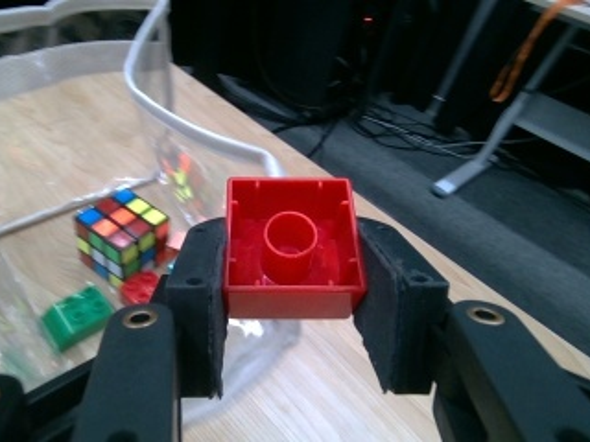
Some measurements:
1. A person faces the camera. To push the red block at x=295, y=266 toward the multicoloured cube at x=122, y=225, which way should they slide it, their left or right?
right
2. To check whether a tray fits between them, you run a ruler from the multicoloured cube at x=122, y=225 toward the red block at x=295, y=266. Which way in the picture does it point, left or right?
right
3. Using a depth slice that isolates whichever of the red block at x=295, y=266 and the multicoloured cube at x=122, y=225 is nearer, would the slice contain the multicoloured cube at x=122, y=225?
no
